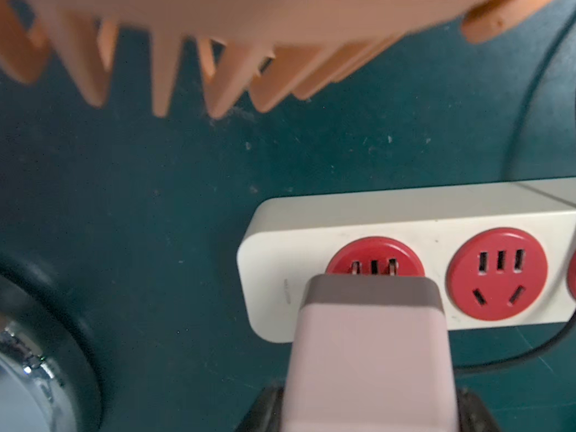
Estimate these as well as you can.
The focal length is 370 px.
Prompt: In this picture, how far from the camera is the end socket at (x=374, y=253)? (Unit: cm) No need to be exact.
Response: 12

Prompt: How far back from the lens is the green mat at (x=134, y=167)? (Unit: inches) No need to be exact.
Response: 6

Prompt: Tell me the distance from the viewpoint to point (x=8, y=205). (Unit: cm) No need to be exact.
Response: 17

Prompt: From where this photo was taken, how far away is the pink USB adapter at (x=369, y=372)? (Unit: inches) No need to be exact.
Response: 3

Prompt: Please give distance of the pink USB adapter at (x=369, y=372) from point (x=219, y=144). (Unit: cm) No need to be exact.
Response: 10

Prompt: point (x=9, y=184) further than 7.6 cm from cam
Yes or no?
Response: yes

